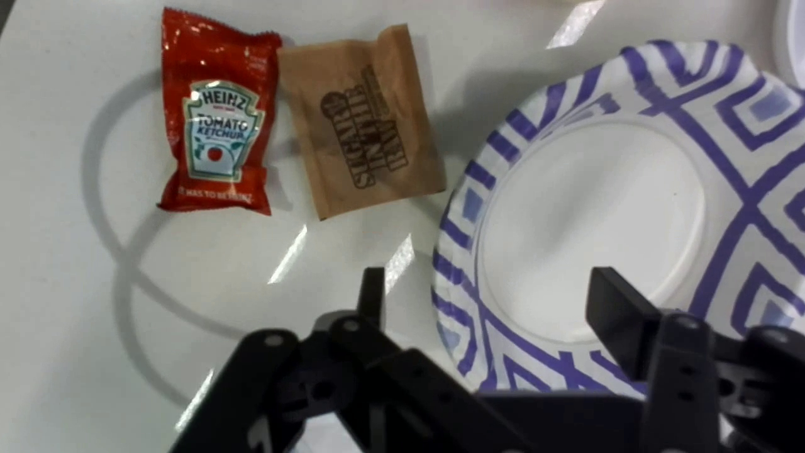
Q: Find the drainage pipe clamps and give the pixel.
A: I'd need a view that shows the drainage pipe clamps, and this one doesn't.
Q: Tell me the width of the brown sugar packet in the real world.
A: about 1.9in
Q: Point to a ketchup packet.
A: (221, 119)
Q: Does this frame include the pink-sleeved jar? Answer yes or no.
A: no
